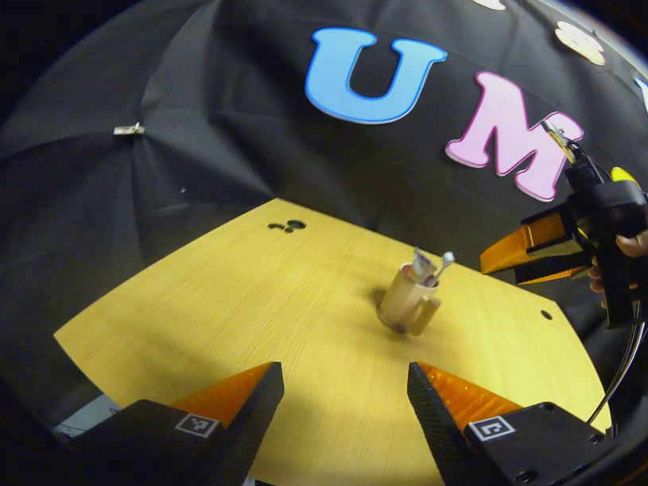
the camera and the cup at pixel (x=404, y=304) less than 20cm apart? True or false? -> false
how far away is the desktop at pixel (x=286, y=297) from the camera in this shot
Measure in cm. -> 42.7cm
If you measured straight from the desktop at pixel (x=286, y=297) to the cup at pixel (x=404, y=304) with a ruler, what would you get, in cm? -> 20.1cm
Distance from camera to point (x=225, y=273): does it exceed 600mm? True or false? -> false
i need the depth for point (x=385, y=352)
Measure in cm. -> 35.7cm
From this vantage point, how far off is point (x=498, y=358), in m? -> 0.371m
